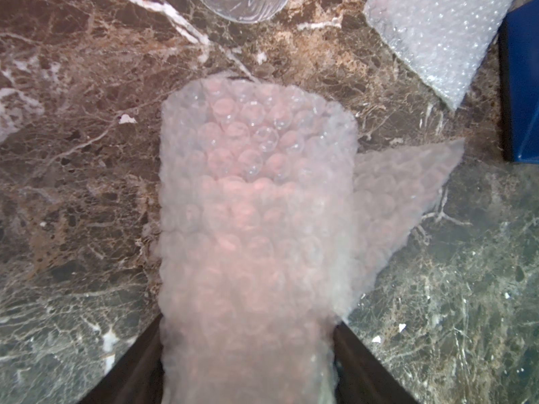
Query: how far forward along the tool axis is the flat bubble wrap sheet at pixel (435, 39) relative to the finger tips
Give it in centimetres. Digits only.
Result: 18.2
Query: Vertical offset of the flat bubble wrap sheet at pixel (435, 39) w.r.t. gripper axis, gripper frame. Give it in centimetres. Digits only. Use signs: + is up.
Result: +11.4
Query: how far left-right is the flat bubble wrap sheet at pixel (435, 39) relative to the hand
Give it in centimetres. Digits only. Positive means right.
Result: +17.3
